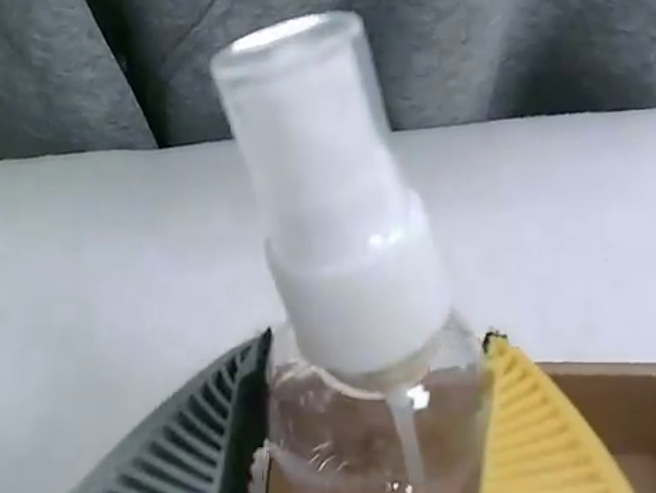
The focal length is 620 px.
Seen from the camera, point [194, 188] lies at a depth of 0.285m.
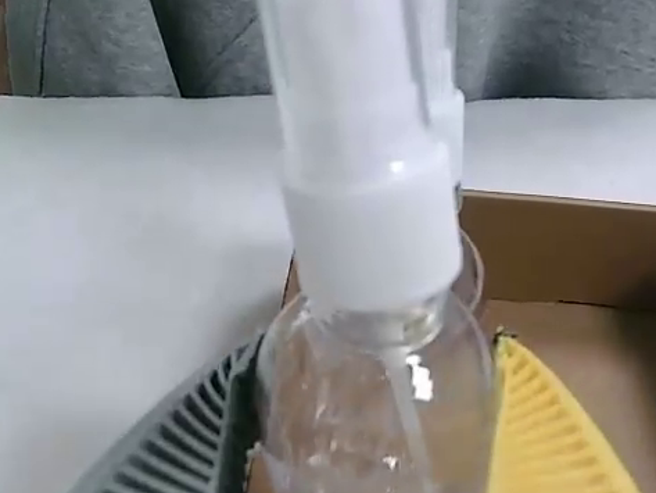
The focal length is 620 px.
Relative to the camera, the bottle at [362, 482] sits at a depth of 0.103m.
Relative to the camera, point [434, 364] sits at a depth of 0.096m.
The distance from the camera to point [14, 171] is 0.361m.
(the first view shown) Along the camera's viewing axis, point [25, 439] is 0.216m out.
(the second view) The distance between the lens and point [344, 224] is 0.083m.
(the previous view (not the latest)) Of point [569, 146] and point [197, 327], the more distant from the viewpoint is point [569, 146].
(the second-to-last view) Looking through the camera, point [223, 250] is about 0.262m away.
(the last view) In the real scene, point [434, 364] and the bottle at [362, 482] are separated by 0.024m, point to point.
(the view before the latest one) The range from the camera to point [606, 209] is 0.258m.
